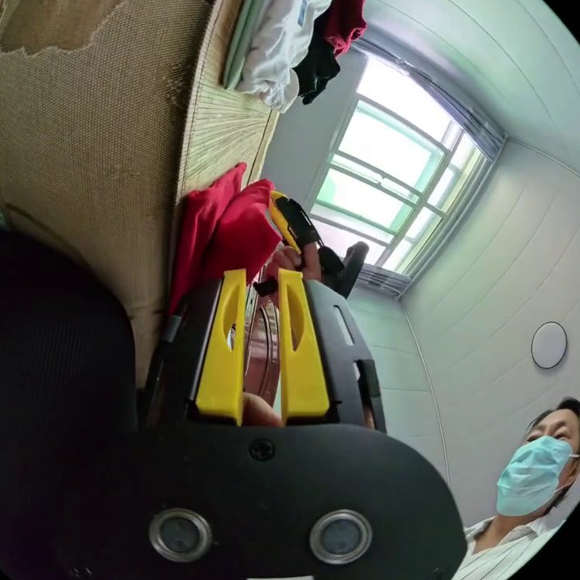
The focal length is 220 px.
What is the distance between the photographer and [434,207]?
106.99 inches

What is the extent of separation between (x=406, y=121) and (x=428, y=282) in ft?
7.501

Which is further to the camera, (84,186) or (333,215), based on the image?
(333,215)

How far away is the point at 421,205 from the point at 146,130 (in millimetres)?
3429

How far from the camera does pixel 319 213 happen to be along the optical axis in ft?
9.442

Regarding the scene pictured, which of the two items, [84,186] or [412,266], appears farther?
[412,266]

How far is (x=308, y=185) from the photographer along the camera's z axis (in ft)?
8.204

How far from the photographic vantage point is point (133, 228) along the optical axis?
0.438 feet

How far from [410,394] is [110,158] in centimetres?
314.6

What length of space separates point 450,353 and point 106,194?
10.756 feet

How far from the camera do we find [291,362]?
0.077m

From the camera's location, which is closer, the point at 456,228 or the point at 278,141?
the point at 278,141

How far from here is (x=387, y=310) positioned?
3.388 meters

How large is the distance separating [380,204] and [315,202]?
2.961 feet

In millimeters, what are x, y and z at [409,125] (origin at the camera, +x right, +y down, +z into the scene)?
(1525, -1939, 2050)

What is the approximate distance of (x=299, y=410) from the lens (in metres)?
0.064

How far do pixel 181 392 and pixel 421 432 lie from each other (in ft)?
9.979

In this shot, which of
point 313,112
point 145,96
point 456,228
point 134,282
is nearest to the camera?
point 145,96

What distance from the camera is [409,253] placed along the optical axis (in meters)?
3.315

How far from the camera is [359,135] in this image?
7.078 ft

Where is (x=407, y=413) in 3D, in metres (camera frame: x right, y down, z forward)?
(1.404, 1.429, 2.208)

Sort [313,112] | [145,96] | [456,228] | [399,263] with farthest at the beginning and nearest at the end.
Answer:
[399,263], [456,228], [313,112], [145,96]

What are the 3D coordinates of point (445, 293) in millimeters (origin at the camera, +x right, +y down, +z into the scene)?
(2202, 83, 2751)
